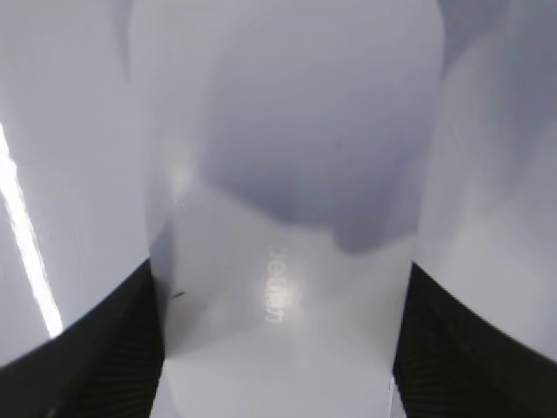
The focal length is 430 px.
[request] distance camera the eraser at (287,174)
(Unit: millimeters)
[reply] The eraser at (287,174) has a depth from the camera of 90 millimeters.
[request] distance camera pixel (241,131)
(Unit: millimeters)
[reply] Pixel (241,131) has a depth from the camera of 87 millimeters.
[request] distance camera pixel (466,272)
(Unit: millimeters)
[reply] Pixel (466,272) has a depth from the camera of 185 millimeters.
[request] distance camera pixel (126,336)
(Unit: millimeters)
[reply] Pixel (126,336) has a depth from the camera of 85 millimeters.
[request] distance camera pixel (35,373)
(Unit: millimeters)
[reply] Pixel (35,373) has a depth from the camera of 68 millimeters.
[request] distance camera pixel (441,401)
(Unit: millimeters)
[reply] Pixel (441,401) has a depth from the camera of 81 millimeters.
